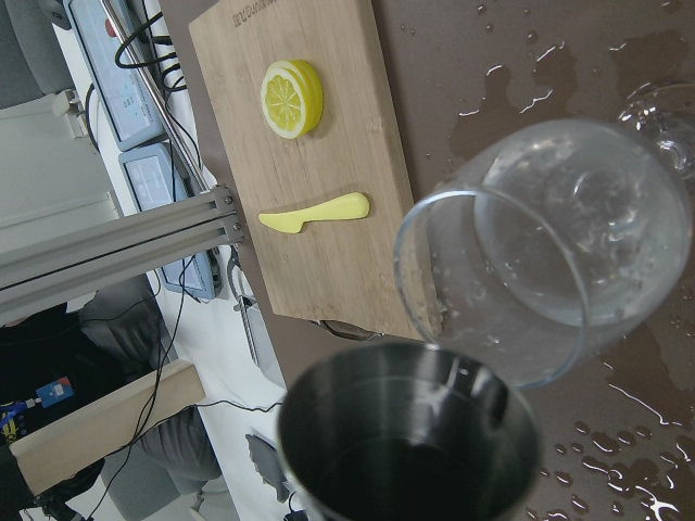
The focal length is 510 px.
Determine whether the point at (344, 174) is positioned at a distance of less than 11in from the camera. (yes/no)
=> no
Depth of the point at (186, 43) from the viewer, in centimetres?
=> 56.5
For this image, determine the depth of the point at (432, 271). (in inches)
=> 7.0
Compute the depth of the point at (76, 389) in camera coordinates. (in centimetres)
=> 139.3
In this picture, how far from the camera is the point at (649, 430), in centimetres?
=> 33.3
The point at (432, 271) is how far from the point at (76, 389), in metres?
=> 1.484
